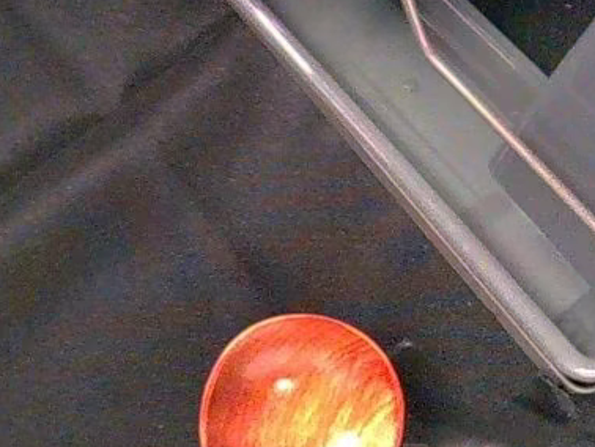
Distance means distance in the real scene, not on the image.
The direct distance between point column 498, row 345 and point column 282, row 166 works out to four inches.
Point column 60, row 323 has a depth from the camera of eight inches.
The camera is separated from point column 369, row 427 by seven inches.
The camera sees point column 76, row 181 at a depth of nine inches.
